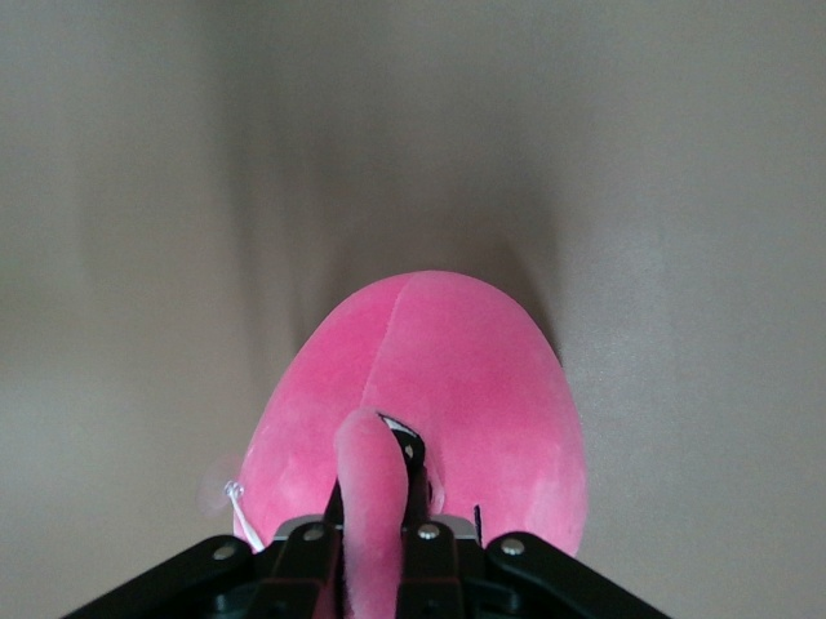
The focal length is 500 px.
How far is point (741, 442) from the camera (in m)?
0.268
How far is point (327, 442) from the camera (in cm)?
18.3
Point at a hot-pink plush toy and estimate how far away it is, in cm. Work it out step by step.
Location: (434, 348)
Endpoints: (239, 501), (567, 384)
Size in the image = sqrt((567 - 239)^2 + (501 - 384)^2) = 348 px
True size ≈ 14.4 cm
Depth = focal length * true size / size in the image = 500 * 14.4 / 348 = 20.7 cm
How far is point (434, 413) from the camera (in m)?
0.180
